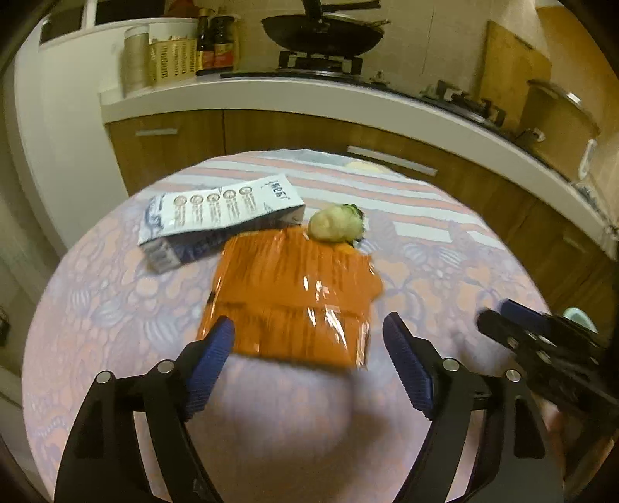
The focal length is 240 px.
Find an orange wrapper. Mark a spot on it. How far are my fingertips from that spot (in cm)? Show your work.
Where the fingertips would meet: pixel (308, 318), depth ≈ 13.1 cm
Orange wrapper: pixel (294, 302), depth ≈ 13.2 cm
Ahead = object depth − fingertip depth = 13.2 − 13.1 = 0.1 cm
Right of the fingertips ≈ -0.8 cm
Down from the fingertips ≈ -0.9 cm
Total distance = √(ahead² + right² + down²) = √(0.1² + (-0.8)² + (-0.9)²) = 1.2 cm
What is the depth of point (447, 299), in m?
0.179
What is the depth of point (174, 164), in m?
0.441
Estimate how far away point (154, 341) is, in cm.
13.1
